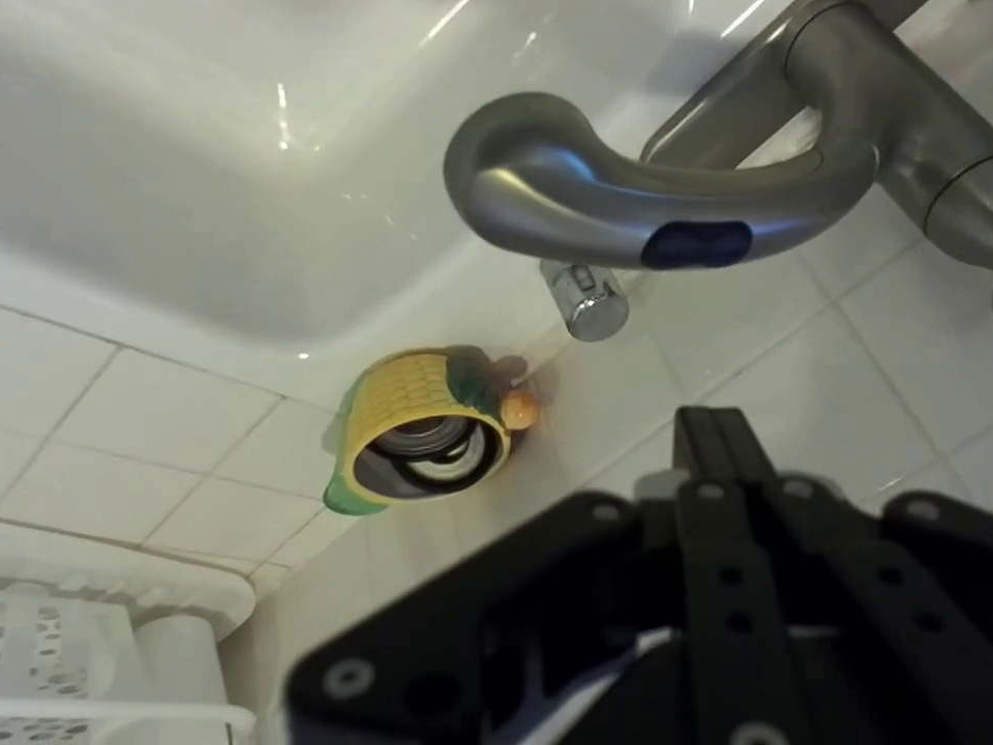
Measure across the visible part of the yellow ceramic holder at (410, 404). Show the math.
True size ≈ 11.4 cm
Edge pixels: (404, 351), (441, 496)
Apparent size = √((441 - 404)² + (496 - 351)²) = 150 px
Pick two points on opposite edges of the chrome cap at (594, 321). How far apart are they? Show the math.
True size ≈ 3.9 cm
Edge pixels: (577, 339), (621, 295)
Apparent size = √((621 - 577)² + (339 - 295)²) = 62 px
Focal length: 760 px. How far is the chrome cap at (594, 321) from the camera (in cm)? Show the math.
Distance from the camera = focal length · true size / apparent size = 760 · 3.9 / 62 = 47.8 cm
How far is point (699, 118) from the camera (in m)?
0.451
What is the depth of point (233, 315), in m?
0.497
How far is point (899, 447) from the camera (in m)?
0.394
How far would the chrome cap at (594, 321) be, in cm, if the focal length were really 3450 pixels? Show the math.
Distance from the camera = focal length · true size / apparent size = 3450 · 3.9 / 62 = 217.0 cm
